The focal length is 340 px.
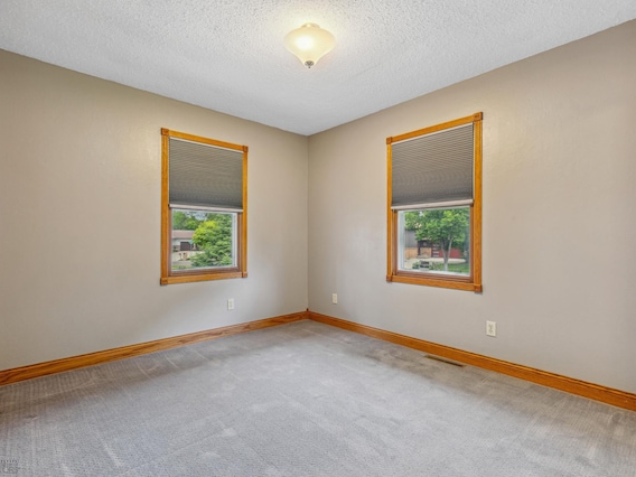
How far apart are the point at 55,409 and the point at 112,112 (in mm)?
2465

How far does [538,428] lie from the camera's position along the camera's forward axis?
207 cm

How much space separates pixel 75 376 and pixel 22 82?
2.40 metres

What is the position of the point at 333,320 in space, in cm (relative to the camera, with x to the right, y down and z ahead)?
(19, 106, 436)

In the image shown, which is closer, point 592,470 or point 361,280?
point 592,470

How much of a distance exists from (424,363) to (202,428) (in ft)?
6.52

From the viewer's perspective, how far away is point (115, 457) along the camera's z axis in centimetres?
176

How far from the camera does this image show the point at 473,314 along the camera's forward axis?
3.10m

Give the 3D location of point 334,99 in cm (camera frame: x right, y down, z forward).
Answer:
(16, -144, 351)

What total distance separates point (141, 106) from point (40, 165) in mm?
1032

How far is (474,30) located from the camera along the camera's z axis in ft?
7.86

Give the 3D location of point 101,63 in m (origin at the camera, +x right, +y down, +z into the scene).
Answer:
(-1.80, -1.45, 2.78)

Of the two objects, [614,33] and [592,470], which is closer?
[592,470]

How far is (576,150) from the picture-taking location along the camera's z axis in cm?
253

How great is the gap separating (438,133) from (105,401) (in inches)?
140

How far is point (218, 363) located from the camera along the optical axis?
121 inches

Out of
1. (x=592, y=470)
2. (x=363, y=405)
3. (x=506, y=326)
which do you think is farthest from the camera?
(x=506, y=326)

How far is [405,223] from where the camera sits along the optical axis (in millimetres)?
3771

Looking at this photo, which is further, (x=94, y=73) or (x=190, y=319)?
(x=190, y=319)

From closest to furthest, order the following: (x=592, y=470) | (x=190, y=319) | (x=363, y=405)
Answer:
1. (x=592, y=470)
2. (x=363, y=405)
3. (x=190, y=319)

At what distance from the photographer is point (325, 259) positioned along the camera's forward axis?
4.52 m

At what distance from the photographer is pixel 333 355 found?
330cm

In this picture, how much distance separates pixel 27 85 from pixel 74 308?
6.09ft
